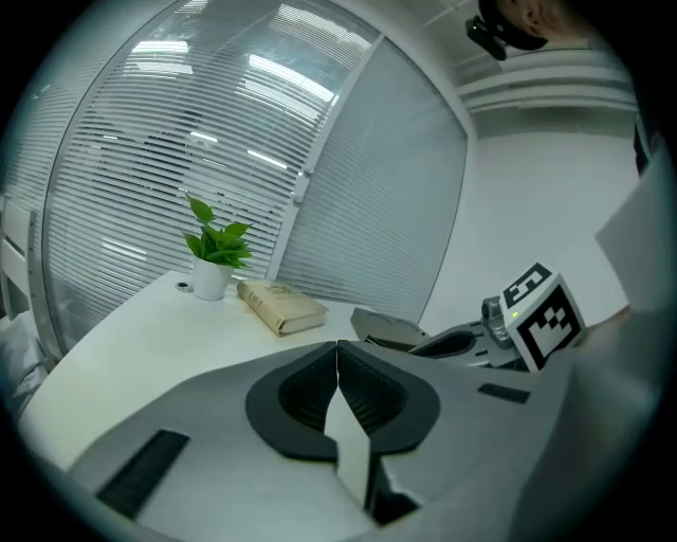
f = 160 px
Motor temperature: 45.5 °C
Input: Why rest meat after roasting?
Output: Resting lets the juices settle, so less is lost when the meat is cut.
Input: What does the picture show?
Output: It is a fisheye view over a gripper's closed jaws, with a white table holding a potted plant and a book.
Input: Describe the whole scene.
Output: A gripper with black-lined jaws points towards a white table with a green plant in a white pot and a thick beige book. A second gripper with a black-and-white marker cube is on the right, and part of a person's head shows at the top right. Behind the table are glass panels with blinds and reflected ceiling lights.
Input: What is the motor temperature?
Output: The motor temperature is 45.5 °C.
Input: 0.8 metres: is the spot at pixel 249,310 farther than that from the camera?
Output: no
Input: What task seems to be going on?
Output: Someone seems to be using two grippers at a table, perhaps to handle the book, though the exact task isn't clear.
